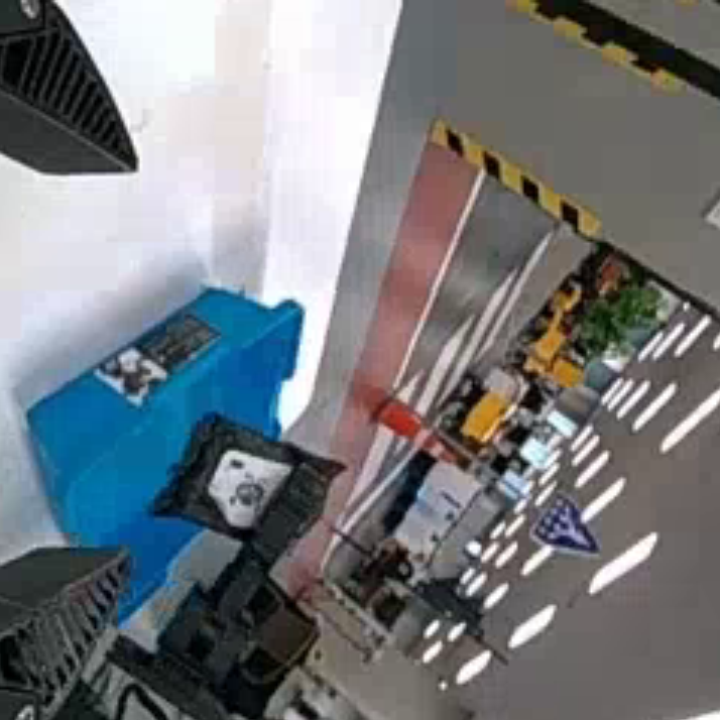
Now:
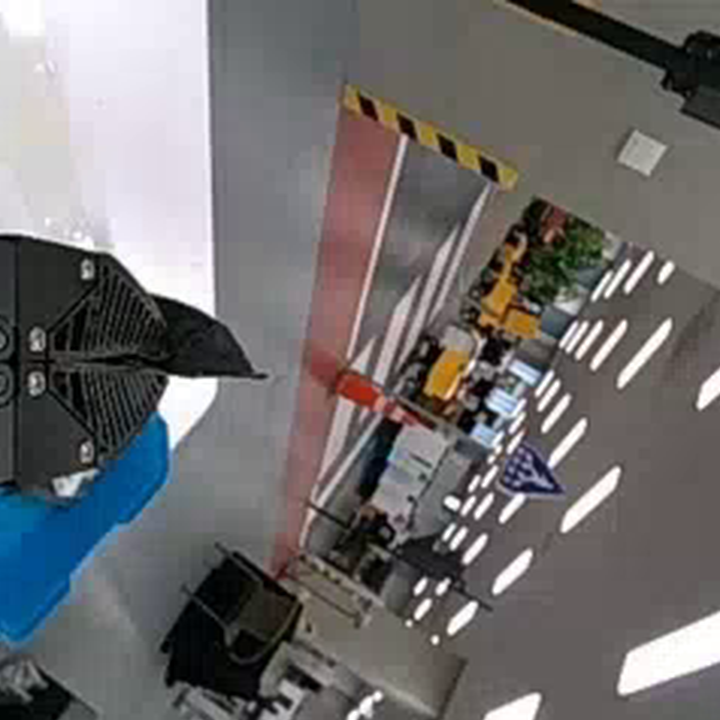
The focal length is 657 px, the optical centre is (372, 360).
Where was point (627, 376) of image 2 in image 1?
[672, 441]
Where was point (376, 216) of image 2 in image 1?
[442, 251]
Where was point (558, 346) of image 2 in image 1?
[599, 401]
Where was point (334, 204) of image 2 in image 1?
[405, 233]
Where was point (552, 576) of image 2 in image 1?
[575, 636]
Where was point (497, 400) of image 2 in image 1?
[531, 449]
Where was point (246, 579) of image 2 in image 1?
[268, 596]
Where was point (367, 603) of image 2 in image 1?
[379, 638]
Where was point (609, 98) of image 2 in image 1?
[704, 157]
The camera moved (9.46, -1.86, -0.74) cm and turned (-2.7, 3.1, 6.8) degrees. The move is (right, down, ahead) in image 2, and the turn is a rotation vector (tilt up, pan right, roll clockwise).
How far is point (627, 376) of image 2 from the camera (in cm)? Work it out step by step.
In image 1: (672, 441)
Lens distortion: small
Without the rotation = (672, 441) rotated by (2.7, -3.1, -6.8) degrees = (635, 375)
Parallax in x = 635 - 627 = 8 px, too small to triangulate
Depth ≈ 774.3 cm
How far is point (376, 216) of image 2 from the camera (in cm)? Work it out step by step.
In image 1: (442, 251)
Lens distortion: small
Without the rotation = (442, 251) rotated by (2.7, -3.1, -6.8) degrees = (391, 214)
Parallax in x = 391 - 376 = 15 px
Pixels from centre = 391 - 372 = 19 px
Depth = (focal length * move right - pixels from centre * move ahead) / parallax = (657 * 9.46 - 19 * (-0.74)) / 15 = (6215.22 - (-14.06)) / 15 = 6229.28 / 15 = 415.3 cm
